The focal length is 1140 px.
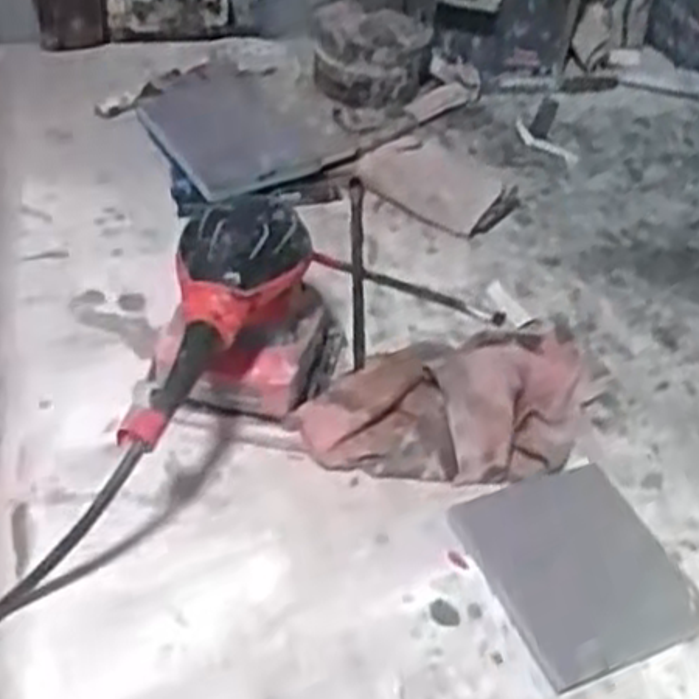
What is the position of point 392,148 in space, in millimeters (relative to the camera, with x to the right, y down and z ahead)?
(35, -166, 932)

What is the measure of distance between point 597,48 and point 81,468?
70.9 cm

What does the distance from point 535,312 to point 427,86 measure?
343 mm

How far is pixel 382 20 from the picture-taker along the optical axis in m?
1.025

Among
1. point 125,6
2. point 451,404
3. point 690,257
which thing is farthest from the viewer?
point 125,6

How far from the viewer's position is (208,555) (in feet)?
2.106

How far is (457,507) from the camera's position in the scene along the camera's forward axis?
675 mm

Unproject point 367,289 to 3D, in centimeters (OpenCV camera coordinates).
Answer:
(1.3, -4.4, 83.7)

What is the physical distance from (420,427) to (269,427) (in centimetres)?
9.2

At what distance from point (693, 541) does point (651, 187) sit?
1.263 ft

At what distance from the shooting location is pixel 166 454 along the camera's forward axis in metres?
0.687

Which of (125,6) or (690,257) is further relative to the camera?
(125,6)

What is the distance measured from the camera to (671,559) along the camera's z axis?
0.641 metres

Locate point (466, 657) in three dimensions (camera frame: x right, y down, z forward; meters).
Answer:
(0.061, 0.159, 0.603)

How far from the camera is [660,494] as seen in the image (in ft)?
2.320

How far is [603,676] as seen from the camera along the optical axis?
1.958 ft

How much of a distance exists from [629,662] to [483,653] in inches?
3.01

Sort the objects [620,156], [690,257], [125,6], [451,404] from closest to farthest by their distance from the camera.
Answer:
[451,404]
[690,257]
[620,156]
[125,6]

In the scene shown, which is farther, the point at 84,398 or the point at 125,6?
the point at 125,6

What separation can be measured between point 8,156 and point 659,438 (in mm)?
623

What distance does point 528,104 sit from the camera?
3.484ft

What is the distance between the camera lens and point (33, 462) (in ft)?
2.250

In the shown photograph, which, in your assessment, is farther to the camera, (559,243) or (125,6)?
(125,6)
